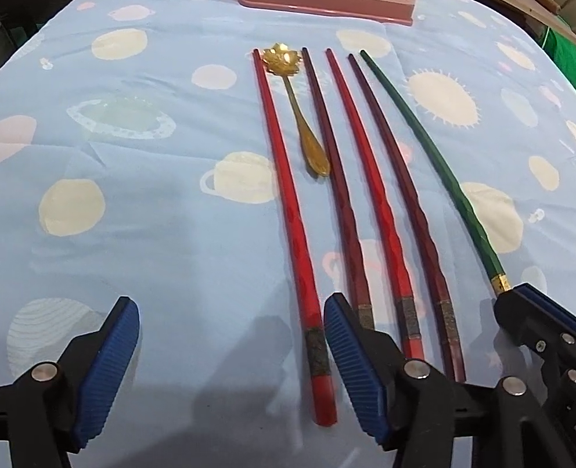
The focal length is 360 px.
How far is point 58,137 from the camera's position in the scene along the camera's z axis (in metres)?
0.17

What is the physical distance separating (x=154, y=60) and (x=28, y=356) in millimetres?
208

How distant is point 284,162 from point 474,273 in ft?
0.39

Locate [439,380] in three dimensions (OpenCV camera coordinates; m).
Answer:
(0.039, 0.036, 0.078)

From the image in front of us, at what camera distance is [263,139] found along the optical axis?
7.62 inches

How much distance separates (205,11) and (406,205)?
244 millimetres

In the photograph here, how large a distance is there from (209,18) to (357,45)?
0.13 m

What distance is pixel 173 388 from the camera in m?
0.12

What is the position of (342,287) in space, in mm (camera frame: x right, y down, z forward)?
(24, 24, 155)

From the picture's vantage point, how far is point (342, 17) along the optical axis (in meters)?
0.30

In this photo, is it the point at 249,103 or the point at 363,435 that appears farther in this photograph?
the point at 249,103

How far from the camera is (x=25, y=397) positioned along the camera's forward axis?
5.7 cm

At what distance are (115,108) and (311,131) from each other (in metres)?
0.12

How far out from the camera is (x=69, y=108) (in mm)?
183

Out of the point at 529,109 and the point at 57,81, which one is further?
the point at 529,109

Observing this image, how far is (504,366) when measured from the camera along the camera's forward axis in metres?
0.15

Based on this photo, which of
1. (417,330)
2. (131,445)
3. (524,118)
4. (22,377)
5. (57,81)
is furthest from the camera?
(524,118)

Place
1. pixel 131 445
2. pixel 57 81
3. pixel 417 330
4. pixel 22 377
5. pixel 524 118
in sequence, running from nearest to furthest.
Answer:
pixel 22 377 < pixel 131 445 < pixel 417 330 < pixel 57 81 < pixel 524 118

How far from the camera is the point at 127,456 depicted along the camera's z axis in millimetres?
103

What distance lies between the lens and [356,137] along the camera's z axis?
20.5 centimetres

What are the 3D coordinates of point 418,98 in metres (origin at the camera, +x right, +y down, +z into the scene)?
(0.101, -0.098, 0.242)

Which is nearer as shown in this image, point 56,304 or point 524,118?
point 56,304

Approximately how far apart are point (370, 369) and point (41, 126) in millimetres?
215
